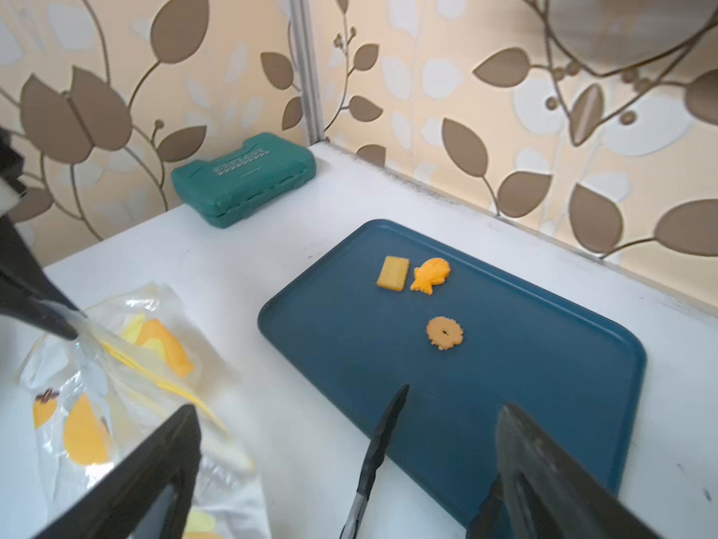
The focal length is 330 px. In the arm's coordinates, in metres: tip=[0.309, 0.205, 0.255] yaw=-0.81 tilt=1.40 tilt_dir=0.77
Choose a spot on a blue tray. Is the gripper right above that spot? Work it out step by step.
Blue tray: pixel (530, 381)
Spot straight below the gripper: below the image
Error right in the image ≈ 0.173 m
Error up in the image ≈ 0.150 m
Image right, in the arm's axes = (cos(yaw), sin(yaw)) = (cos(-0.81), sin(-0.81)) = (0.689, -0.724)
Image up, in the arm's axes = (-sin(yaw), cos(yaw)) = (0.724, 0.689)
Move = error right × image right + error up × image up = 0.173 × (0.689, -0.724) + 0.150 × (0.724, 0.689) = (0.228, -0.022) m
Goal = tip + move = (0.309, 0.205) + (0.228, -0.022) = (0.537, 0.183) m
Distance to move = √(0.228² + (-0.022)²) = 0.229 m
Lined up (within 0.02 m)? 0.229 ≥ 0.02, so no
